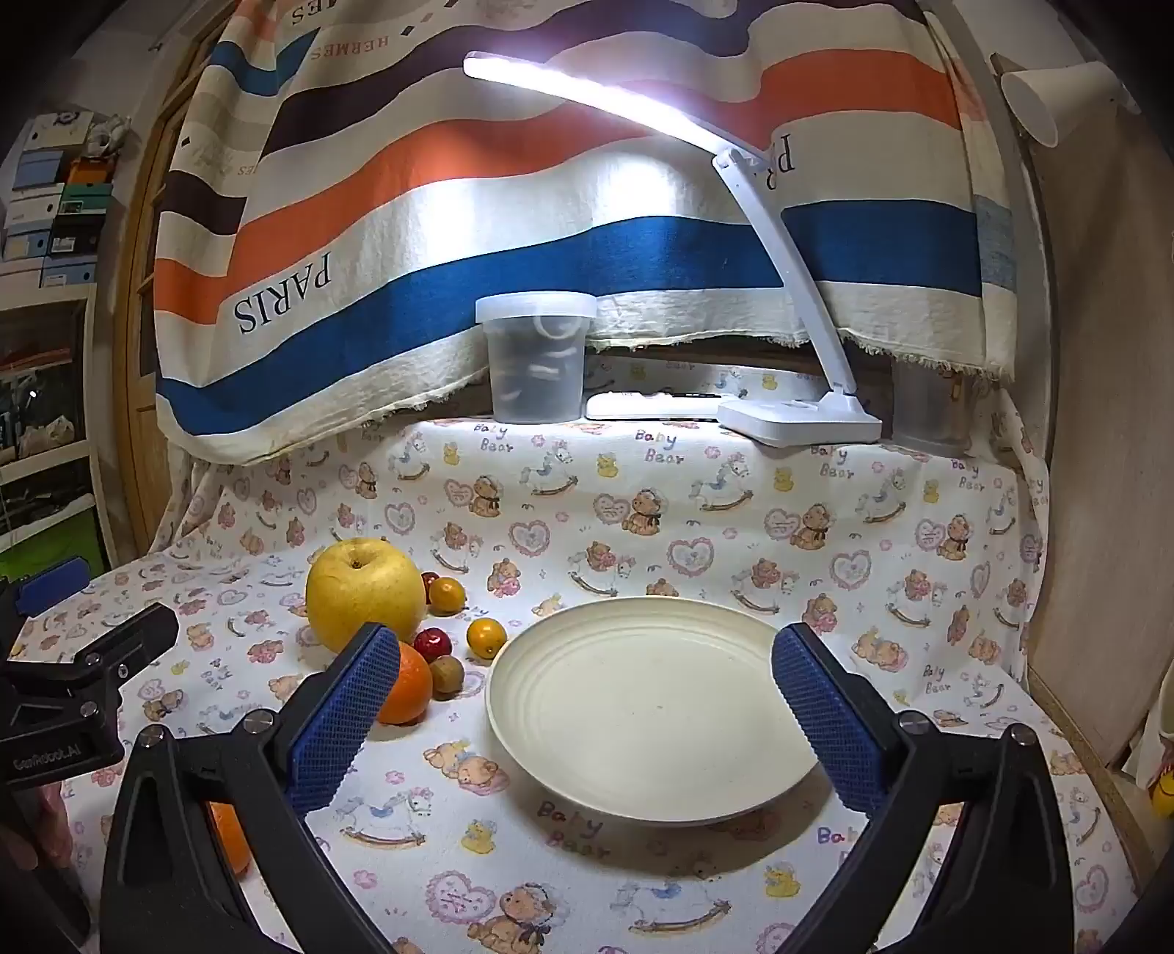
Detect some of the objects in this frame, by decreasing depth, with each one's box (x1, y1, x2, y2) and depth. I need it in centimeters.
1. orange fruit: [428, 577, 466, 613], 34.2 cm
2. clear plastic container: [475, 291, 597, 423], 34.1 cm
3. white desk lamp: [464, 52, 881, 447], 30.9 cm
4. orange fruit: [467, 617, 507, 660], 28.6 cm
5. clear plastic container: [892, 360, 974, 457], 28.6 cm
6. small red fruit: [412, 627, 452, 663], 27.8 cm
7. yellow pear: [306, 538, 426, 652], 25.5 cm
8. small brown fruit: [429, 655, 464, 696], 25.0 cm
9. cream round plate: [486, 597, 817, 825], 23.8 cm
10. orange fruit: [377, 642, 433, 725], 21.2 cm

